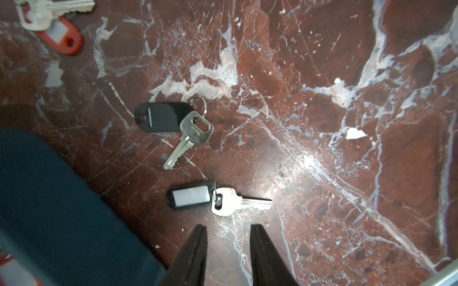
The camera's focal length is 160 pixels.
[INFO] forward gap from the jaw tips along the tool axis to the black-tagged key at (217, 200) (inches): 1.5
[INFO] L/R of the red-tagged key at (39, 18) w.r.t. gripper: left
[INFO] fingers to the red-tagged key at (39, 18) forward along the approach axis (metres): 0.083
